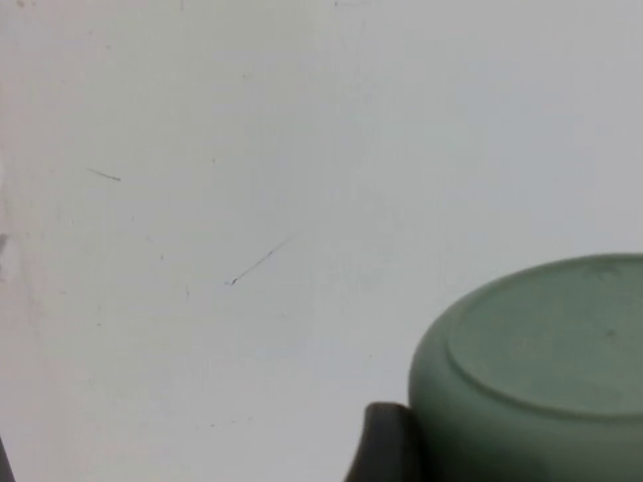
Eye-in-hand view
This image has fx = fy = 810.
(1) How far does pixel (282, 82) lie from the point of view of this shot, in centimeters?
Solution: Close to 60.4 cm.
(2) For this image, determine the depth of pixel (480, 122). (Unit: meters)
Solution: Roughly 0.593 m from the viewpoint.
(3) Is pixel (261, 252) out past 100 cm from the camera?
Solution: No.
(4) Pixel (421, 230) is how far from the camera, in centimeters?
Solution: Looks like 64.6 cm.
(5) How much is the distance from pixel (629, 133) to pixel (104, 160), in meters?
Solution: About 0.405 m, straight-line.
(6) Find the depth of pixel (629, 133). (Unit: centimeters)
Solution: Approximately 57.8 cm.
